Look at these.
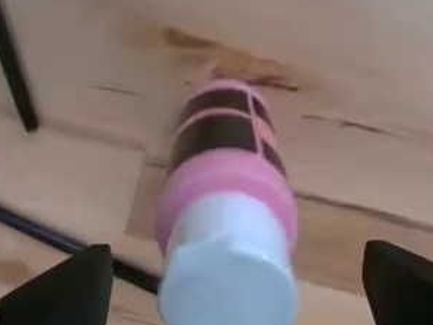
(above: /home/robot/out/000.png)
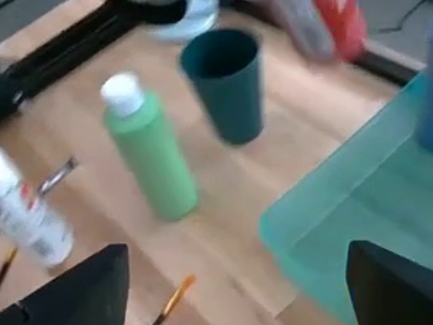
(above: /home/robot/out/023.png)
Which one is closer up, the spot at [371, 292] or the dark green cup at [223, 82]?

The spot at [371, 292]

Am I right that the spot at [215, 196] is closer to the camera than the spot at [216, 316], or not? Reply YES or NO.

NO

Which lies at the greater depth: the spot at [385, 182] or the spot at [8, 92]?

The spot at [8, 92]

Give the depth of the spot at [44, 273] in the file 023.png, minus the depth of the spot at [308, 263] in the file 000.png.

270 mm

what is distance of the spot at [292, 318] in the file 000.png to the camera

Approx. 88 mm

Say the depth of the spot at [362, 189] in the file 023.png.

Approx. 453 mm

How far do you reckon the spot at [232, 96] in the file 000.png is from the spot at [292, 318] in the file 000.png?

Approx. 82 mm

